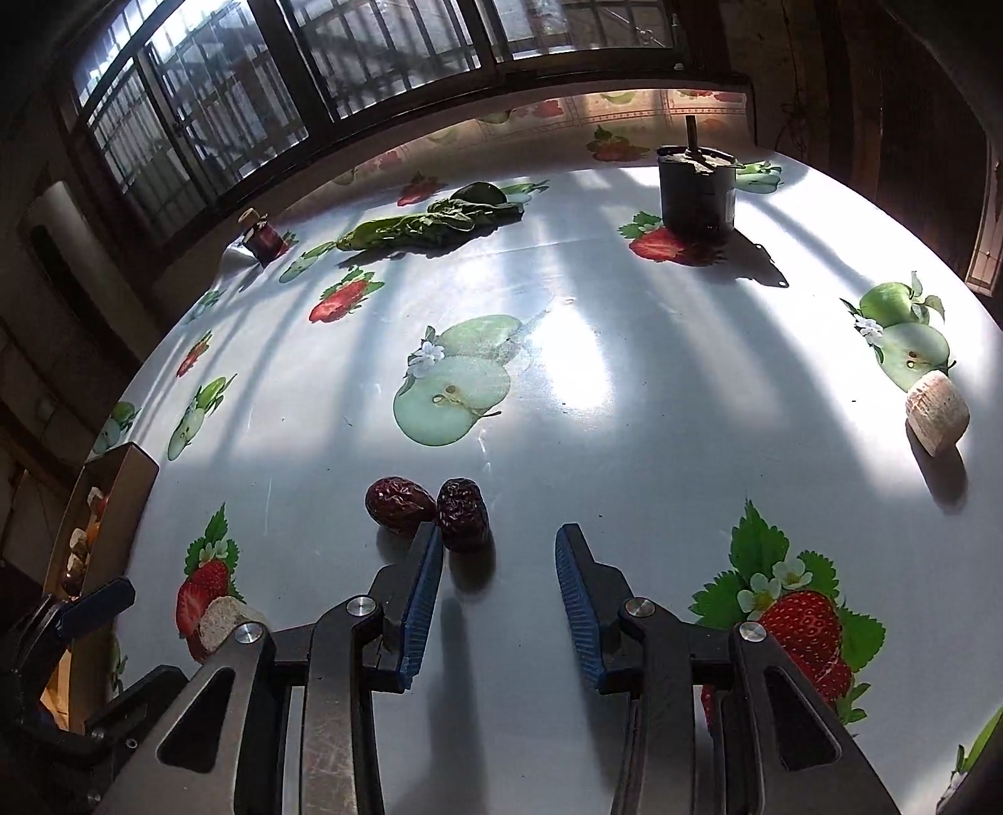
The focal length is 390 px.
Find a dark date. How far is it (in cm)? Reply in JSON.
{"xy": [399, 504], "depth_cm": 13.8}
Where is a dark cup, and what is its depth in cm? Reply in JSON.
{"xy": [698, 202], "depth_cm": 19.8}
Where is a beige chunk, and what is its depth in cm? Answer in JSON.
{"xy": [224, 612], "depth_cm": 12.1}
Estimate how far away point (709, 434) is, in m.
0.136
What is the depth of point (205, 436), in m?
0.243
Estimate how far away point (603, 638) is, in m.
0.071
